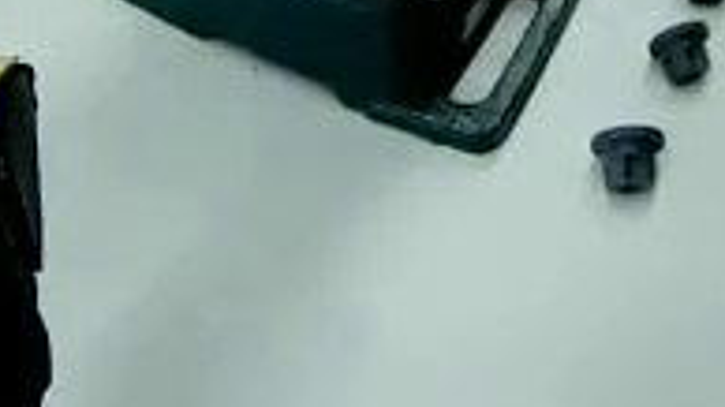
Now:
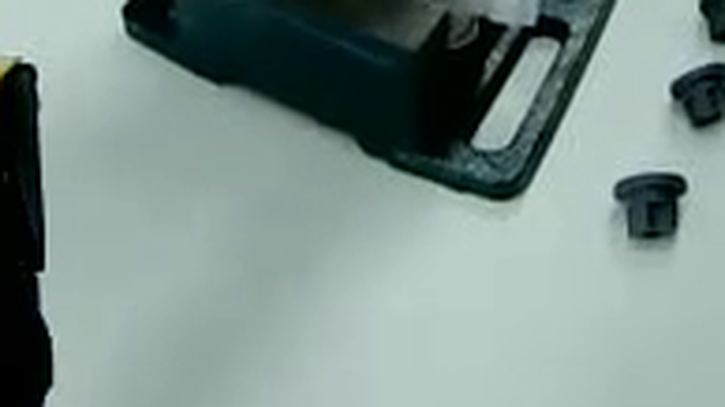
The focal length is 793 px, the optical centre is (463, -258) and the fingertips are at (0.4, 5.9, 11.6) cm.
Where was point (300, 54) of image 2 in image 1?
[281, 4]
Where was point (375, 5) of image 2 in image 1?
out of view
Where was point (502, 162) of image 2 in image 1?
[480, 115]
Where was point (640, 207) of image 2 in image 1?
[617, 160]
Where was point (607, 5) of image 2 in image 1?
out of view
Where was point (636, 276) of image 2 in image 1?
[614, 231]
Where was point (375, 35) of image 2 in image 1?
out of view
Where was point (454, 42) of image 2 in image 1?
out of view
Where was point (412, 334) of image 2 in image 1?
[390, 286]
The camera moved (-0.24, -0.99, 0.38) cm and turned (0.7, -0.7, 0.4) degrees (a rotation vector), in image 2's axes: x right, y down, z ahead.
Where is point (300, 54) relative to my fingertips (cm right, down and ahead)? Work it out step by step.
Same point in image 1: (281, 4)
Lens distortion: too large to triangulate
Estimated depth ≈ 19.9 cm
Right of the camera ≈ -4.4 cm
Down from the camera ≈ 8.4 cm
Offset = (right, down, depth) - fingertips = (-4.4, 8.4, 19.9) - (0.4, 5.9, 11.6) = (-4.8, 2.5, 8.3) cm
Between the fingers? no
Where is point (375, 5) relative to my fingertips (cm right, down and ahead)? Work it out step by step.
Same point in image 1: out of view, so can't triangulate
Estimated depth ≈ 19.8 cm
Right of the camera ≈ -2.3 cm
Down from the camera ≈ 6.9 cm
Offset = (right, down, depth) - fingertips = (-2.3, 6.9, 19.8) - (0.4, 5.9, 11.6) = (-2.7, 1.0, 8.2) cm
Between the fingers? no
